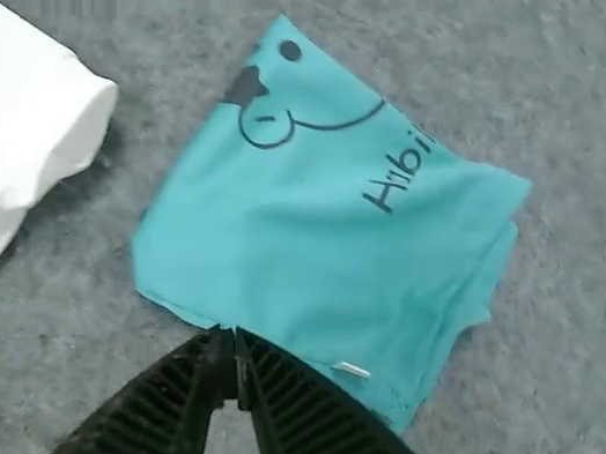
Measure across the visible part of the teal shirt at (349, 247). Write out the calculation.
True span ≈ 16.2 cm
Edge pixels: (191, 141), (466, 326)
Span in pixels = sqrt((466 - 191)^2 + (326 - 141)^2) = 331 px
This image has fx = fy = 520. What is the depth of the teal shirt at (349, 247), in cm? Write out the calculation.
Distance = focal length * true span / span in pixels = 520 * 16.2 / 331 = 25.5 cm
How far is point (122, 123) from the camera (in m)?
0.24
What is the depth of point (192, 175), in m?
0.23
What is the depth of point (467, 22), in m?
0.30
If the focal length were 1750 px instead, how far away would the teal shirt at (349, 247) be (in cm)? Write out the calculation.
Distance = focal length * true span / span in pixels = 1750 * 16.2 / 331 = 85.6 cm
